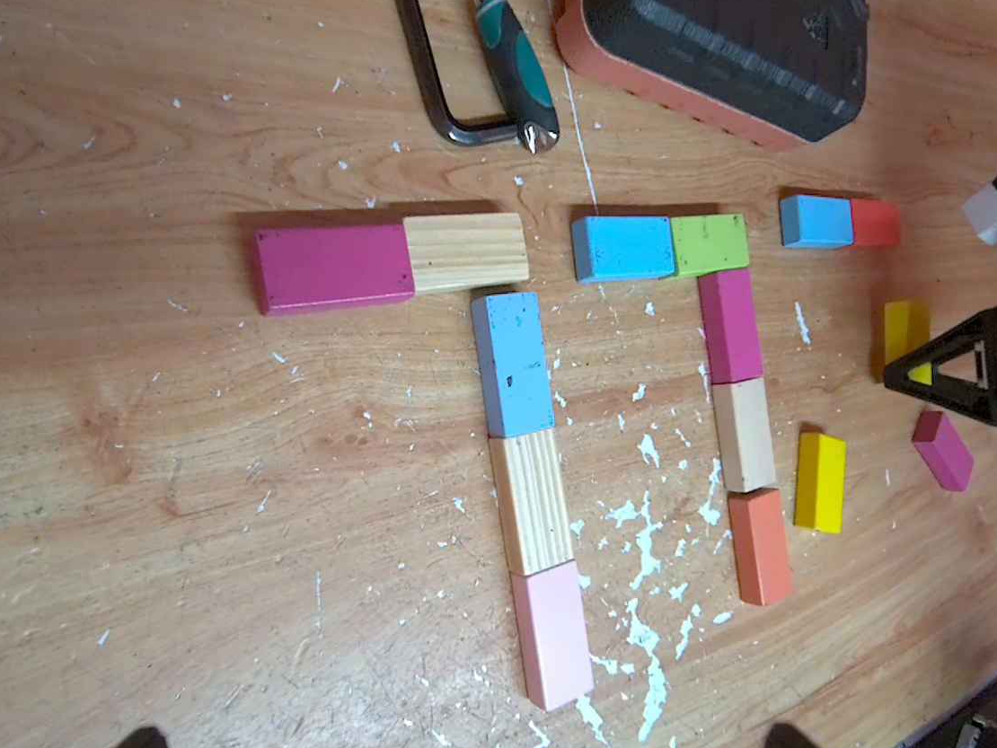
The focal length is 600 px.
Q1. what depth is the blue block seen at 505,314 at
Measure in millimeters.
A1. roughly 272 mm

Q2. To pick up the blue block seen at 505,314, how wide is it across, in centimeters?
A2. roughly 3.1 cm

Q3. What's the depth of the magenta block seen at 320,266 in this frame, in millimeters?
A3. roughly 232 mm

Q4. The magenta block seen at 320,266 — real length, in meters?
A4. roughly 0.060 m

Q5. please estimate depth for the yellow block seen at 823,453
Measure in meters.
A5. roughly 0.383 m

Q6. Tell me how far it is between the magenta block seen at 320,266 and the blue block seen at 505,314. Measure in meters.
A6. roughly 0.085 m

